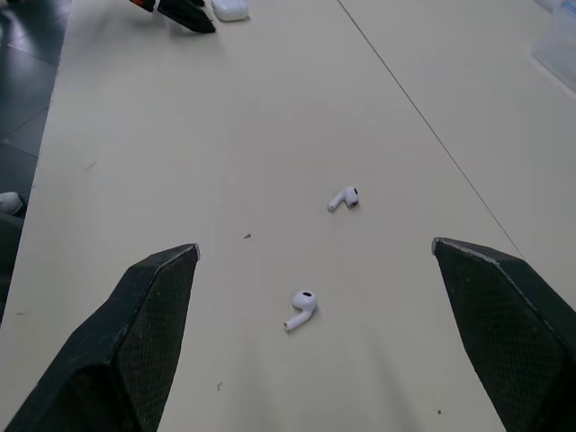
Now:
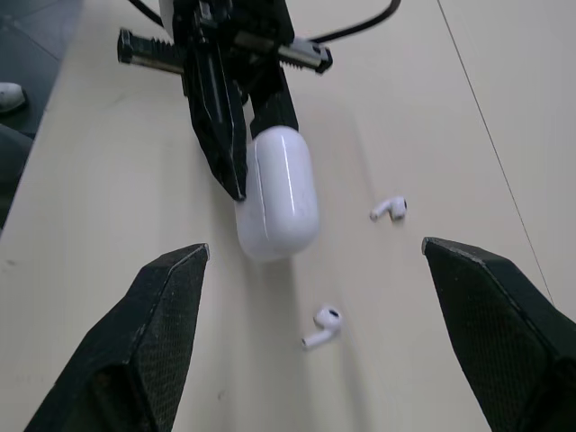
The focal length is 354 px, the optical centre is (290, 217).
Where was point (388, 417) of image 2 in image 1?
[376, 375]
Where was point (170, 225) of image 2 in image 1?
[148, 252]
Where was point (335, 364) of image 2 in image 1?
[317, 339]
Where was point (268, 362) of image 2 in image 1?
[255, 349]
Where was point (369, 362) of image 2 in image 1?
[348, 331]
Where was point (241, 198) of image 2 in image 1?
moved
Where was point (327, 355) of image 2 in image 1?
[308, 332]
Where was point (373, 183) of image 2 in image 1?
[324, 181]
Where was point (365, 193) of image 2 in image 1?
[319, 190]
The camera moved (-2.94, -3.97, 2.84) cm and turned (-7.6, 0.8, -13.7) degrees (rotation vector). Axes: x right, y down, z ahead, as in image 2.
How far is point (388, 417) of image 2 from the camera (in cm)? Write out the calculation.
In image 1: (376, 375)
Lens distortion: small
Corrected for the turn = (376, 375) rotated by (7.6, -0.8, 13.7) degrees = (334, 336)
Disparity in y = 336 - 417 = -81 px
Pixels from centre = 336 - 217 = 119 px
Depth = (focal length × move down - pixels from centre × move ahead) / disparity = (354 × (-3.97) - 119 × 2.84) / (-81) = (-1405.38 - 337.96) / (-81) = -1743.34 / (-81) = 21.5 cm
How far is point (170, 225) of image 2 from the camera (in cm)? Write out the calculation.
In image 1: (148, 252)
Lens distortion: small
Corrected for the turn = (148, 252) rotated by (7.6, -0.8, 13.7) degrees = (143, 170)
Disparity in y = 170 - 225 = -55 px
Pixels from centre = 170 - 217 = -47 px
Depth = (focal length × move down - pixels from centre × move ahead) / disparity = (354 × (-3.97) - (-47) × 2.84) / (-55) = (-1405.38 - (-133.48)) / (-55) = -1271.9 / (-55) = 23.1 cm
